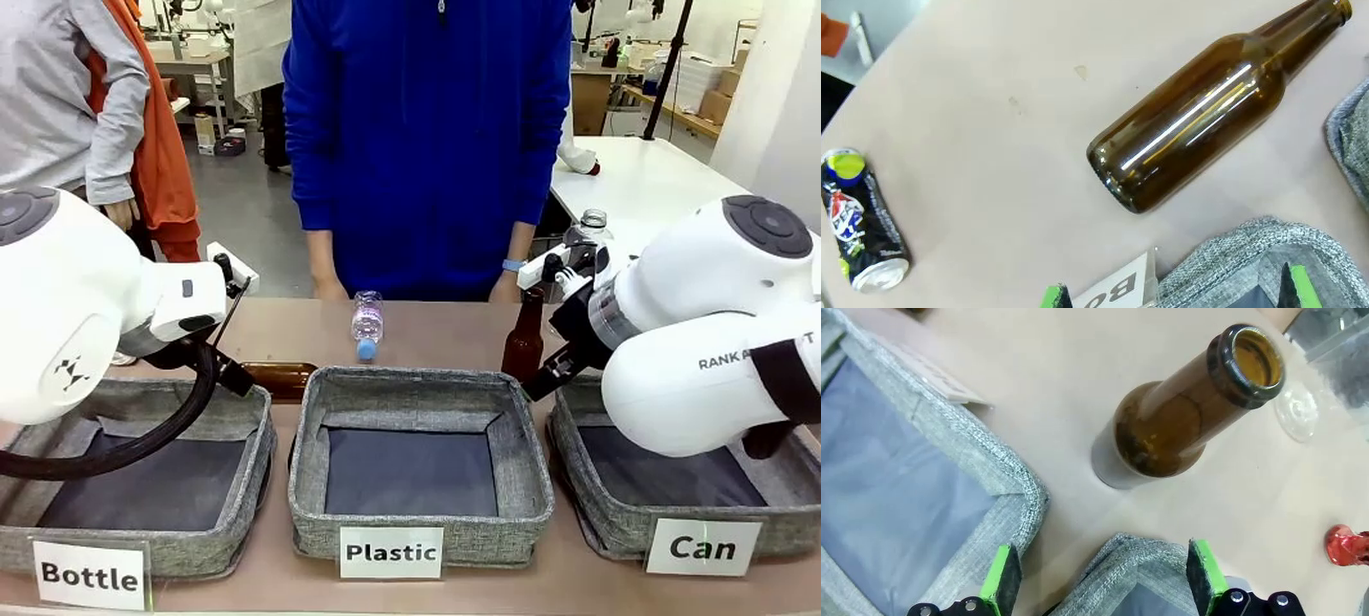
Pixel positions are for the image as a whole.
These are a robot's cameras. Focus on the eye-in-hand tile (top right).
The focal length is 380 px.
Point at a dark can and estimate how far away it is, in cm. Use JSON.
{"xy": [862, 221], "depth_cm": 27.4}
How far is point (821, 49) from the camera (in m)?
0.64
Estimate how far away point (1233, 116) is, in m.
0.20
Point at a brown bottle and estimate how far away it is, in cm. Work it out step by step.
Position in the image: (1214, 105)
Opposite edges: (1196, 55), (1255, 129)
Size in the image = √((1255 - 1196)² + (129 - 55)²) = 95 px
Real size ≈ 5.4 cm
Depth = focal length · real size / size in the image = 380 · 5.4 / 95 = 21.6 cm
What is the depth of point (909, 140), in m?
0.31
